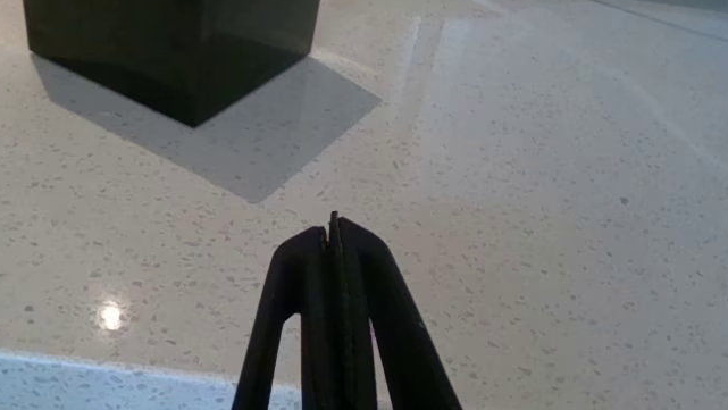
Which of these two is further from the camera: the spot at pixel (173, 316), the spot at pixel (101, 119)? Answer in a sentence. It would be the spot at pixel (101, 119).
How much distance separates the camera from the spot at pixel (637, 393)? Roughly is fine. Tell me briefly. Looks like 31 cm.
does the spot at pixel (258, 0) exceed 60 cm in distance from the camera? No
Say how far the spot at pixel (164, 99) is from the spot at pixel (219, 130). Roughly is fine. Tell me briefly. About 3 cm apart.
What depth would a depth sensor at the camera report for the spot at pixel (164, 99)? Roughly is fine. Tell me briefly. 39 cm, roughly.
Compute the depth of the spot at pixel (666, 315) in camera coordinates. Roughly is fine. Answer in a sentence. It's 36 cm away.
